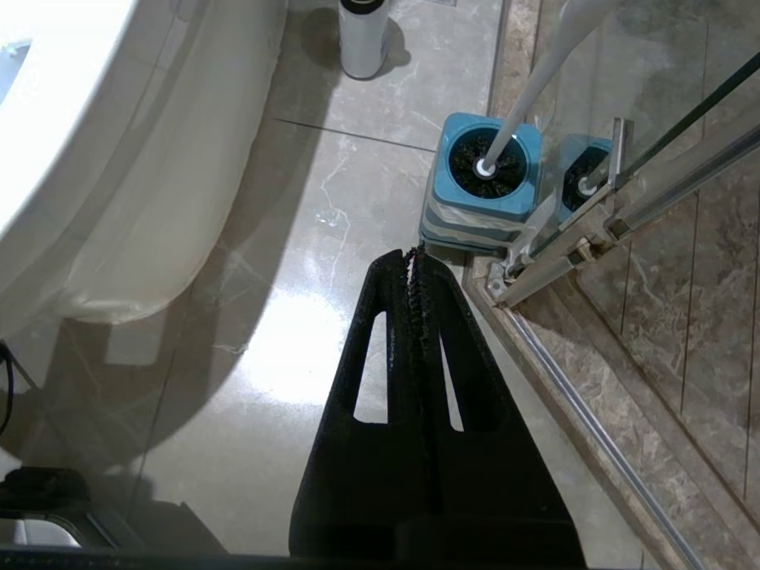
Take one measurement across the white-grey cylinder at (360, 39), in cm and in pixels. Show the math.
True size ≈ 5.6 cm
Edges: (340, 39), (386, 39)
Size in pixels = 386 - 340 = 46 px
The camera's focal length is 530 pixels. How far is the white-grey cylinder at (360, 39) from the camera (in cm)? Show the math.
Depth = focal length · true size / size in pixels = 530 · 5.6 / 46 = 64.5 cm
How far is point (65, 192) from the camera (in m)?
0.287
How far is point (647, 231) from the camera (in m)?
0.629
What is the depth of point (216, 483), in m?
0.592
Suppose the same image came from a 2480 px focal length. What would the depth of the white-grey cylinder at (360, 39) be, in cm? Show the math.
Depth = focal length · true size / size in pixels = 2480 · 5.6 / 46 = 301.9 cm
